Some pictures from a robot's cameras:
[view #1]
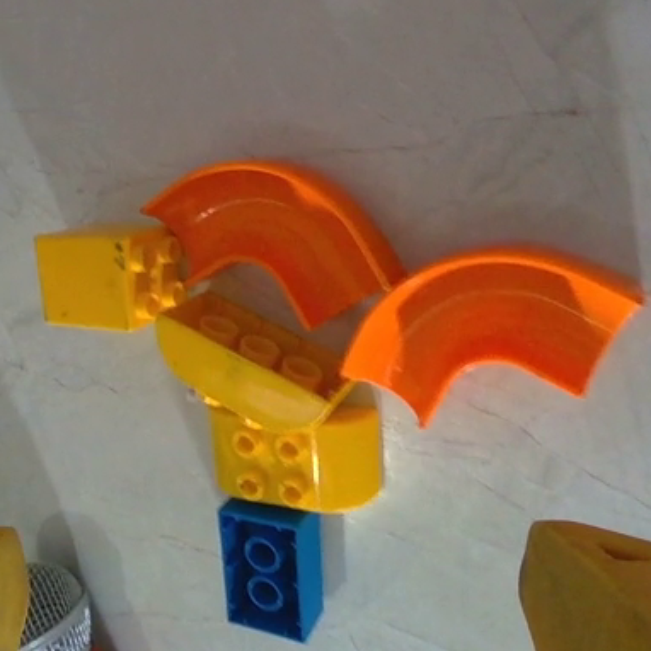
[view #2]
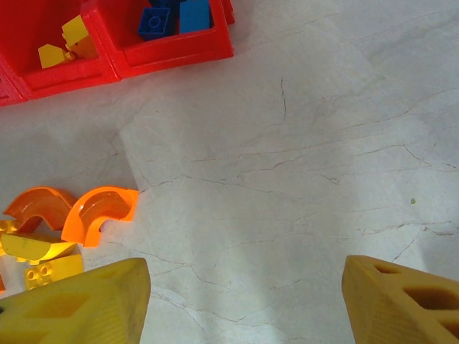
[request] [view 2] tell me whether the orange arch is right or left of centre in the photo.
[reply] left
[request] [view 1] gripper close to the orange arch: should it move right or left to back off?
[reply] left
